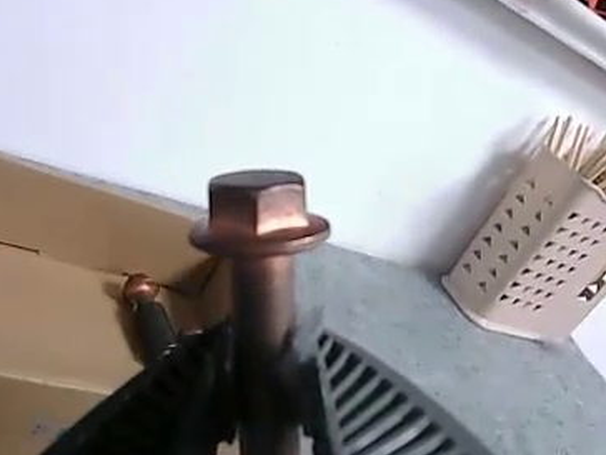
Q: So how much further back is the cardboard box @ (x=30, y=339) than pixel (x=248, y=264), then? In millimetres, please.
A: 245
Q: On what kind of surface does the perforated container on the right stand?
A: It stands on a flat grey surface next to a white wall.
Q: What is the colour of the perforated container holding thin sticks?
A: Beige
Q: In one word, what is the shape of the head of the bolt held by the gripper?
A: Hexagonal
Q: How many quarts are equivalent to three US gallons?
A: 12 quarts
